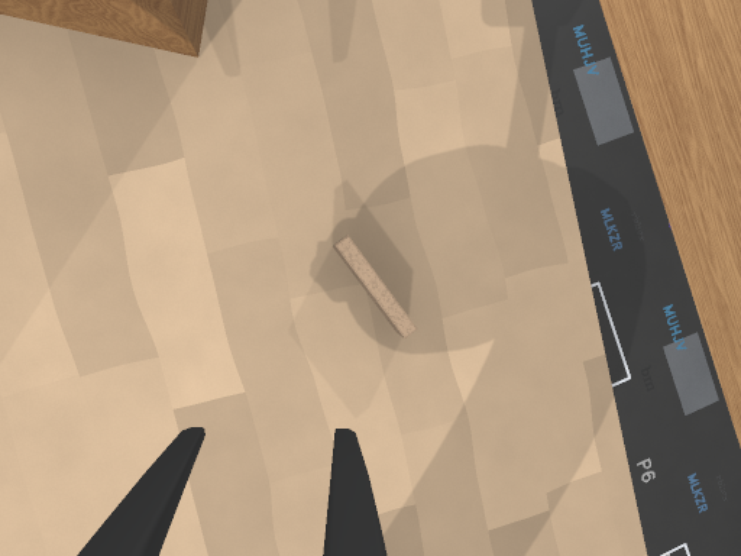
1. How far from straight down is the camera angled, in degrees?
8
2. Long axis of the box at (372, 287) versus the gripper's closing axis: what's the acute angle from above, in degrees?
53
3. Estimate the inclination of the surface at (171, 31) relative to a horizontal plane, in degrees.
90
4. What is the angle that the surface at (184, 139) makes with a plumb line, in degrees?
90
